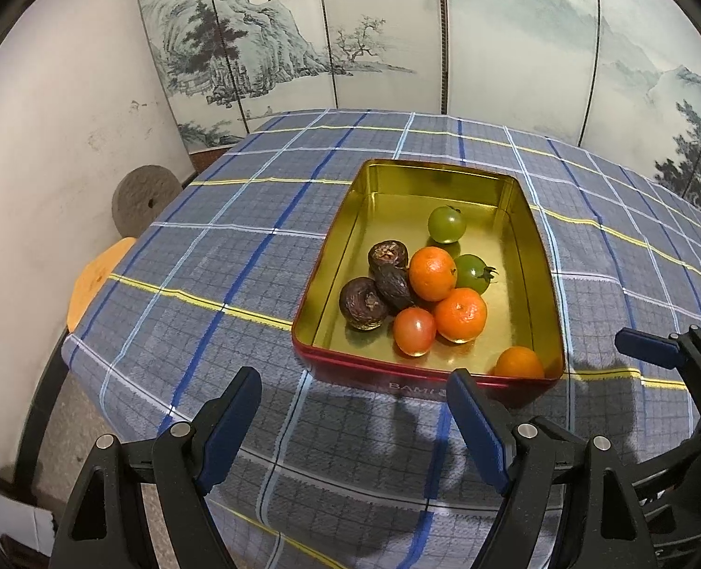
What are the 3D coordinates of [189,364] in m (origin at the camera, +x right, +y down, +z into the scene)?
(-0.141, 0.069, 0.216)

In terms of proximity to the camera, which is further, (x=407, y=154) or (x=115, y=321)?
(x=407, y=154)

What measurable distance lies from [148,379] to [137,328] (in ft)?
0.23

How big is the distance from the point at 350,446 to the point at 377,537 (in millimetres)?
67

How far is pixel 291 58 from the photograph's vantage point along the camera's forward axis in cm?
91.1

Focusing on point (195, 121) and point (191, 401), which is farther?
point (195, 121)

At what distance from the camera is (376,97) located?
0.91m

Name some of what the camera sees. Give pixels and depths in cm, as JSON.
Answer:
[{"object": "tin", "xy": [530, 239], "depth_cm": 22.4}, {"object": "red tomato", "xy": [413, 331], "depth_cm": 18.7}, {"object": "plaid cloth", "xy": [202, 267], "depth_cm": 29.0}]

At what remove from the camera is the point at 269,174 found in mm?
407

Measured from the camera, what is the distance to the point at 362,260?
0.27 metres

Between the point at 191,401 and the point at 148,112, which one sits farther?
the point at 148,112

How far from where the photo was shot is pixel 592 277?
22.7 cm

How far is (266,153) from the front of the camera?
465mm

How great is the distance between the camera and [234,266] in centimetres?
28.5

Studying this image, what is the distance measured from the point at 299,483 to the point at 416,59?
1.05 m

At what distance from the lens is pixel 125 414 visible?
182mm

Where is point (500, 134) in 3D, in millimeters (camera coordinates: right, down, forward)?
(301, -306, 465)

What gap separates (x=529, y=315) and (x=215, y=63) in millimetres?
1522
